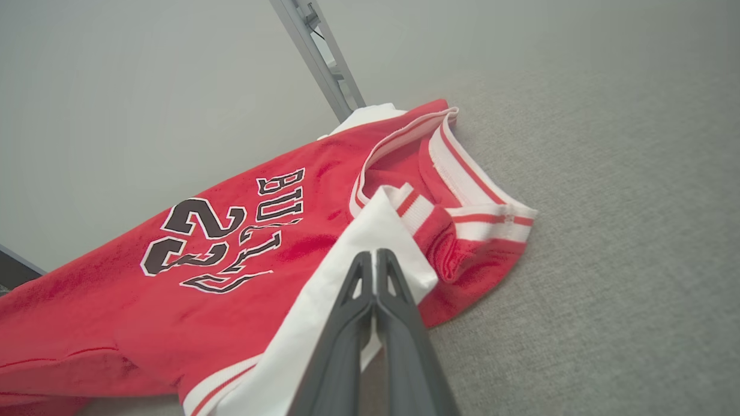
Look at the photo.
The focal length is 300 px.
Please give distance of the spot at pixel (117,60) from the striped collar at (460,174). Use mm. Roughly is fine. Format: JSON
Answer:
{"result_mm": 721}
What's the camera-distance offset of the spot at pixel (666,51) beyond the striped collar at (460,174)? Use mm. Roughly is fine. Format: JSON
Answer:
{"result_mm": 35}
Does the spot at pixel (643,252) appear closer to the camera than the spot at pixel (476,120) in this picture? Format: JSON
Answer:
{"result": true}
From this vantage point, how far off is the spot at pixel (486,116)? Use mm. Roughly is fine. Format: JSON
Answer:
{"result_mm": 244}
What's the as-the-crow-flies distance from the spot at pixel (476,120) to the spot at pixel (486,116)? Use mm. Roughly is fine. Format: JSON
Answer:
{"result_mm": 8}
What depth does the camera see the spot at pixel (524,199) at? Use mm. Roughly is fine. Format: JSON
Answer:
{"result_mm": 157}
Compute the depth of the spot at pixel (117,60) in camera coordinates. Use mm. Roughly is fine. Format: JSON
Answer:
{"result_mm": 574}
What's the 3D distance the spot at pixel (504,82) to the spot at pixel (643,252)? Use mm. Roughly is fine. Format: JSON
Answer:
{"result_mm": 215}
